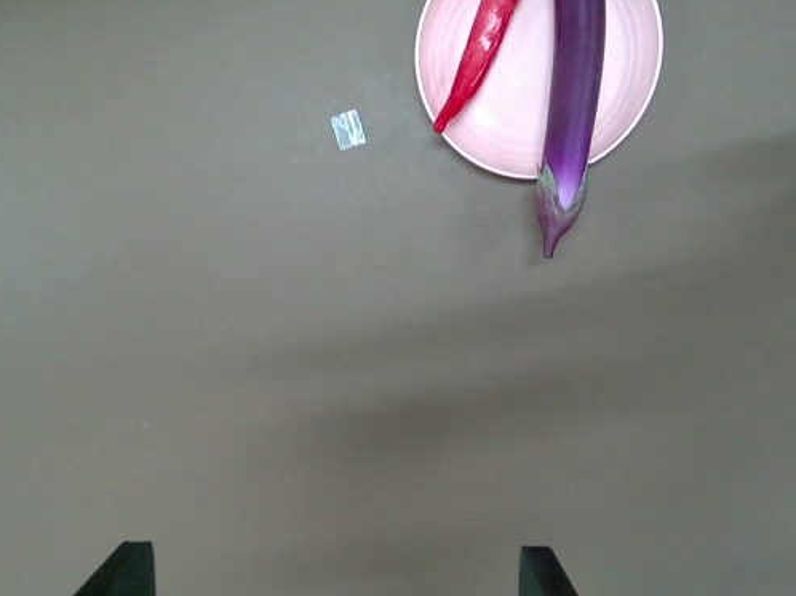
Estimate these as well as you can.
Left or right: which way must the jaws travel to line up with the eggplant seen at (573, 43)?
Right
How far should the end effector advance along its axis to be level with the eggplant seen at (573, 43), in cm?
Approx. 34 cm
